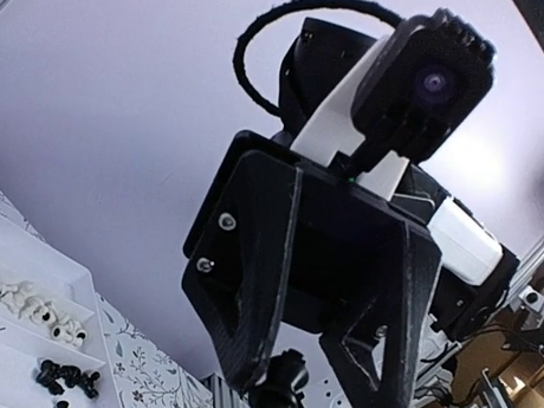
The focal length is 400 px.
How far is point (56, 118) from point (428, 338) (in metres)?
0.608

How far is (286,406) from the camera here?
0.089 metres

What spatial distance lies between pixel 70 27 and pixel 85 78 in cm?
9.1

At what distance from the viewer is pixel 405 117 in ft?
0.459

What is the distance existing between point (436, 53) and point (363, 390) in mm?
113

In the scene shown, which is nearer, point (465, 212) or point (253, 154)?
point (253, 154)

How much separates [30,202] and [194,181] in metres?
0.273

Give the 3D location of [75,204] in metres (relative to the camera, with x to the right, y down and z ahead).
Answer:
(-0.308, -0.002, 0.582)

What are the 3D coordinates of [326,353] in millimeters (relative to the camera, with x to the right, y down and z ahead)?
(23, 61, 156)

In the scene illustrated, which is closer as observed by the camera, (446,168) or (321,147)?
(321,147)

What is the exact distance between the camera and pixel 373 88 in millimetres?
137

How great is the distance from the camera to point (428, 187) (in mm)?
287

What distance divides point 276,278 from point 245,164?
0.048 metres

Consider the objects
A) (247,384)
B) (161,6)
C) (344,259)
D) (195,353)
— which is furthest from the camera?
(195,353)

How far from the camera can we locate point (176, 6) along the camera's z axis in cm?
56.0

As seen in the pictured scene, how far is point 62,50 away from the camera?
541mm

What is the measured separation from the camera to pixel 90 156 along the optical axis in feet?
1.889

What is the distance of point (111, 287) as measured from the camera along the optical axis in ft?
2.007

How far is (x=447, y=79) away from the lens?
0.126m

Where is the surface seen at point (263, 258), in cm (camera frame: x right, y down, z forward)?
(-0.3, 1.6, 11.8)

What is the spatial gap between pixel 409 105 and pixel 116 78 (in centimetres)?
53.7

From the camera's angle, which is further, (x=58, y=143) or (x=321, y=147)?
(x=58, y=143)

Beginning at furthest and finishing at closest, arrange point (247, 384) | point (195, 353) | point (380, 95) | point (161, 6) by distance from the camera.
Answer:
point (195, 353) > point (161, 6) > point (380, 95) > point (247, 384)
